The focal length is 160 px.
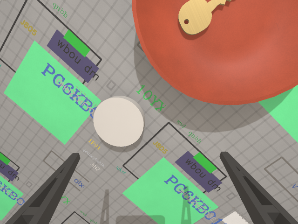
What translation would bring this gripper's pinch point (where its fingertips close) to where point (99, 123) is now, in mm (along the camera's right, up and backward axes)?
(-51, 15, -68)

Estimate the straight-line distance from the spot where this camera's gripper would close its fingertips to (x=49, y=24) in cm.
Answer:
16.0

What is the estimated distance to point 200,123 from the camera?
166 mm

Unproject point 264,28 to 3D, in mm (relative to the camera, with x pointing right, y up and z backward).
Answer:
(95, 69, -133)

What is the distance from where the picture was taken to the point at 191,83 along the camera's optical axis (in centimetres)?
13.5

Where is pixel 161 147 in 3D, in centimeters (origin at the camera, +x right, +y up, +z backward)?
(1.4, -3.9, -17.8)

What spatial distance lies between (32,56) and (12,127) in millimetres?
93

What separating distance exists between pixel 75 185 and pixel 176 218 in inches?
5.29

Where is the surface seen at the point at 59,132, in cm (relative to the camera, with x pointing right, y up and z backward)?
(-10.5, -2.4, -18.9)

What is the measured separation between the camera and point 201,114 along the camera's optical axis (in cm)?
16.3

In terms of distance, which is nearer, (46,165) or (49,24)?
(49,24)

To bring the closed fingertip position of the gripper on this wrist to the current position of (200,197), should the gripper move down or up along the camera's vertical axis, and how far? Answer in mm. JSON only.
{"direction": "down", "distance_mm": 73}

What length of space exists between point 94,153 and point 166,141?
8.7cm

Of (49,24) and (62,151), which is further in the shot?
(62,151)

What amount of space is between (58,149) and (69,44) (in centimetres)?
12.2

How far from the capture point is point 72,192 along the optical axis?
0.21 metres

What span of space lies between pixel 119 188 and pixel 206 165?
10.9 centimetres

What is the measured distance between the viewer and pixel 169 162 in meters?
0.18

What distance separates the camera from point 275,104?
0.498 ft

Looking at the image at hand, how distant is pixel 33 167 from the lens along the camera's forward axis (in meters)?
0.21

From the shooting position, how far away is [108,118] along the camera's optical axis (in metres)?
0.16

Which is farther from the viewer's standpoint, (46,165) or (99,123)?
(46,165)

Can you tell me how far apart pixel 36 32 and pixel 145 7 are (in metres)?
0.12

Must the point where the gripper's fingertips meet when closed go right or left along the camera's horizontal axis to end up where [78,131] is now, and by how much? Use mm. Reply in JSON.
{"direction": "left", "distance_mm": 82}

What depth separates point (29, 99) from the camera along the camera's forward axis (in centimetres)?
18.3
